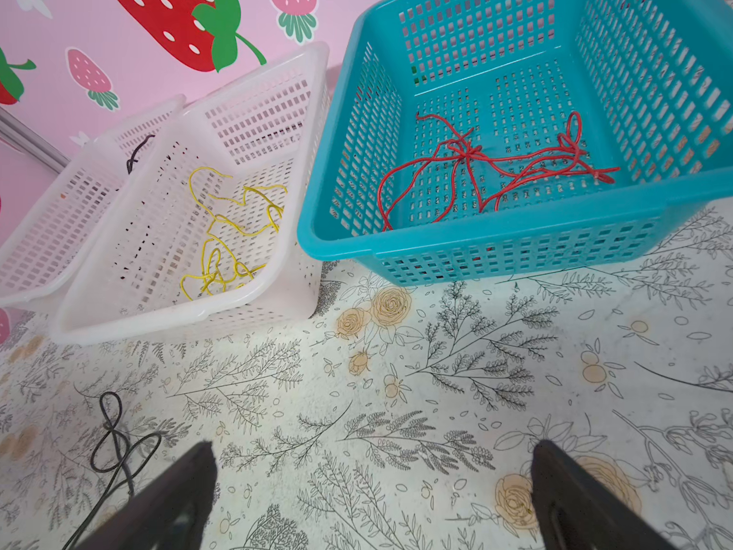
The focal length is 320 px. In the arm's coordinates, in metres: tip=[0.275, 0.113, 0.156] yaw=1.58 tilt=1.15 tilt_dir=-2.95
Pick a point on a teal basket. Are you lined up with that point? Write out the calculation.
Teal basket: at (710, 125)
Spot straight below the gripper: (457, 500)
Error right in the image ≈ 0.178 m
Error up in the image ≈ 0.149 m
Image right, in the arm's axes = (cos(yaw), sin(yaw)) = (cos(1.58), sin(1.58)) = (-0.009, 1.000)
Image up, in the arm's axes = (-sin(yaw), cos(yaw)) = (-1.000, -0.009)
Move = error right · image right + error up · image up = 0.178 · (-0.009, 1.000) + 0.149 · (-1.000, -0.009) = (-0.151, 0.177) m
Goal = tip + move = (0.275, 0.113) + (-0.151, 0.177) = (0.124, 0.290) m
Length of the move = √((-0.151)² + 0.177²) = 0.233 m
Lined up (within 0.02 m)? 0.233 ≥ 0.02, so no
